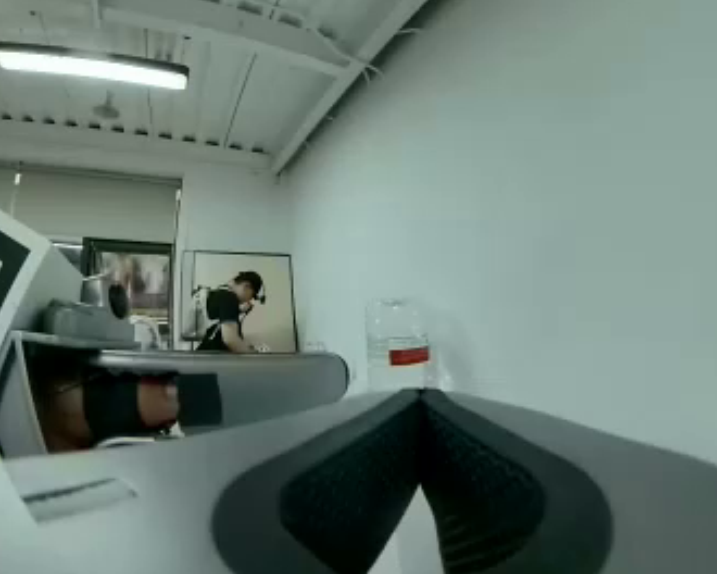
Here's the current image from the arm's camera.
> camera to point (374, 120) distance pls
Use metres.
1.90
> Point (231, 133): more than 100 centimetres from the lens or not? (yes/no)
yes
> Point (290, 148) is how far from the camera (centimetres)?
313
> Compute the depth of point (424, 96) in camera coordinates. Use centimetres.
144
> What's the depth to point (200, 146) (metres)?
3.45
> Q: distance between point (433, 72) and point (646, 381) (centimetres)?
157
